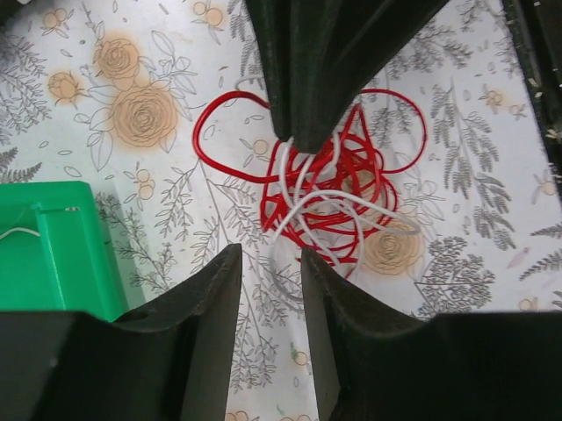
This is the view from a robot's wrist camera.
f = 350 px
Prompt: From where this photo was taken, how far away is the point at 68,297? Answer in a sentence.
Response: From where the picture was taken, the point at 68,297 is about 16.9 cm away.

Prompt: Report the depth value at the point at 39,58. Answer in a sentence.
Response: In this image, the depth of the point at 39,58 is roughly 22.0 cm.

Prompt: How far is the point at 483,192 away from the point at 68,297? Answer in a sentence.
Response: The Euclidean distance from the point at 483,192 to the point at 68,297 measures 24.0 cm.

Prompt: What is the depth value of the point at 131,127? Answer in a sentence.
Response: By my estimate, the point at 131,127 is 21.6 cm from the camera.

Prompt: At what distance from the camera does the point at 347,255 appear? Answer in a sentence.
Response: The distance between the lens and the point at 347,255 is 20.8 cm.

Prompt: Depth estimate for the point at 483,192, please. Answer in a sentence.
Response: The camera sees the point at 483,192 at a depth of 20.9 cm.

Prompt: what depth is the point at 507,225 at
Answer in a sentence.
Response: The image puts the point at 507,225 at a depth of 20.8 cm.

Prompt: Checking: how far is the point at 440,149 from my camera right now? Answer in a sentence.
Response: Measured from the camera, the point at 440,149 is 21.0 cm away.

